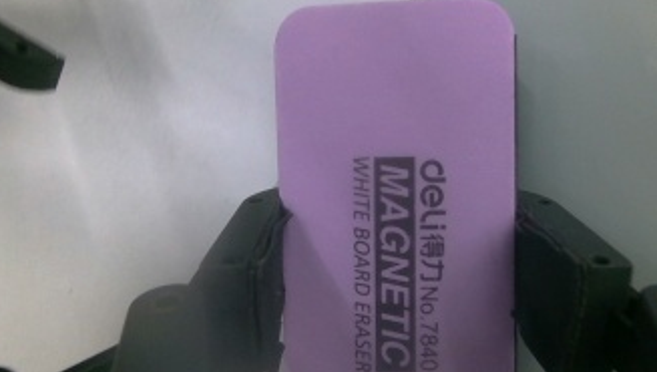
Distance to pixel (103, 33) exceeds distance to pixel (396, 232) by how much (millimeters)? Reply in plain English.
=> Around 179 millimeters deeper.
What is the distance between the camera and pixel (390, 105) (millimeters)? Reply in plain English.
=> Its depth is about 81 millimeters.
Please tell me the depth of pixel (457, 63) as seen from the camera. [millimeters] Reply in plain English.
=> Estimated at 80 millimeters.
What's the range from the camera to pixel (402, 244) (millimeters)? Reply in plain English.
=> The camera is 81 millimeters from pixel (402, 244).
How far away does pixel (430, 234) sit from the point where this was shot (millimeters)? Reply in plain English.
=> About 80 millimeters.
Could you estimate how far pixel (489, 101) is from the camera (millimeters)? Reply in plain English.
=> 79 millimeters, roughly.
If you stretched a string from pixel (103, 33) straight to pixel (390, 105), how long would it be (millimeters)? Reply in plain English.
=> They're about 238 millimeters apart.
